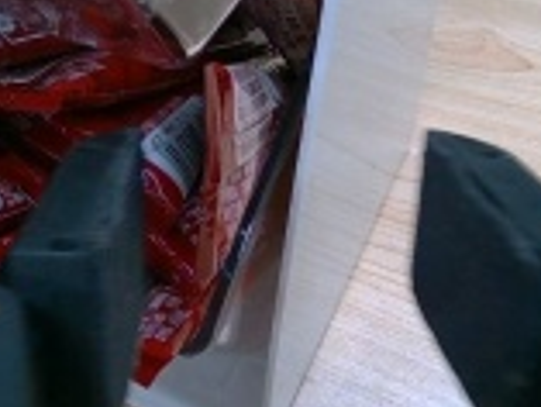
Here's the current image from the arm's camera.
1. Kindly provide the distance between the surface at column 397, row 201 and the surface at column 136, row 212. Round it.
My estimate is 0.17 meters.
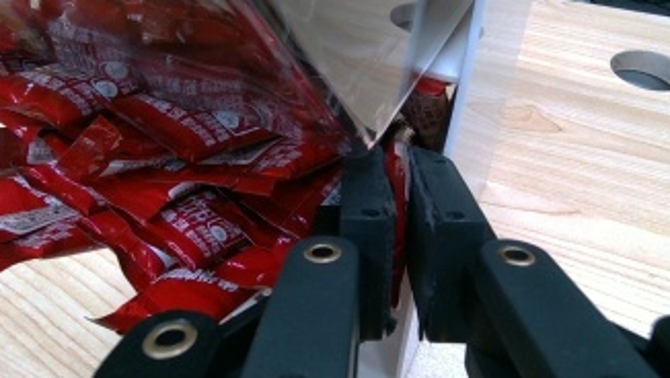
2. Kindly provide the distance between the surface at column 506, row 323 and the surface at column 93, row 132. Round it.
My estimate is 0.09 meters.
